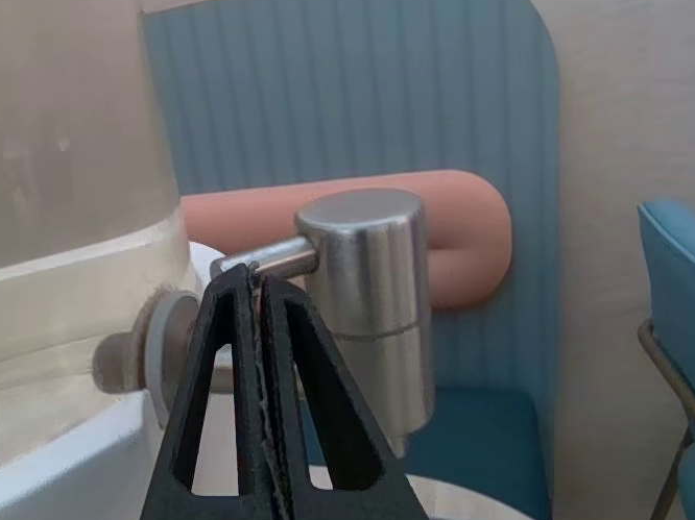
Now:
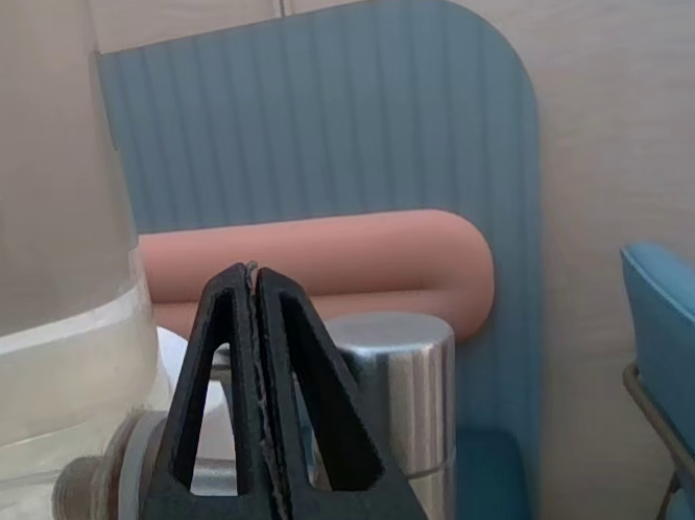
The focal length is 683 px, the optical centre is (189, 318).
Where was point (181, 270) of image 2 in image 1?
[209, 224]
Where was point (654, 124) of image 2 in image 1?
[676, 82]
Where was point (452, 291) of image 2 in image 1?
[468, 250]
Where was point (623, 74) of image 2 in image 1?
[645, 32]
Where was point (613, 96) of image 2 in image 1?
[634, 54]
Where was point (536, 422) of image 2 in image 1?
[552, 381]
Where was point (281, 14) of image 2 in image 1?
out of view
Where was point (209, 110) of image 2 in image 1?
[231, 74]
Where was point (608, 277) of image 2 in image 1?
[626, 237]
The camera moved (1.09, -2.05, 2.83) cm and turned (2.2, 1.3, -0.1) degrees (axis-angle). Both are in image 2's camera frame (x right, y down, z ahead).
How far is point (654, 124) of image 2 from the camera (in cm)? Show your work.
In image 1: (676, 82)
Lens distortion: small
With the camera's turn undone = (676, 82) rotated by (-2.2, -1.3, 0.1) degrees = (648, 115)
Disparity in y = 115 - 124 = -9 px, too small to triangulate
Depth ≈ 86.7 cm
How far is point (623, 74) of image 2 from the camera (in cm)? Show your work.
In image 1: (645, 32)
Lens distortion: small
With the camera's turn undone = (645, 32) rotated by (-2.2, -1.3, 0.1) degrees = (617, 67)
Disparity in y = 67 - 74 = -7 px, too small to triangulate
Depth ≈ 85.4 cm
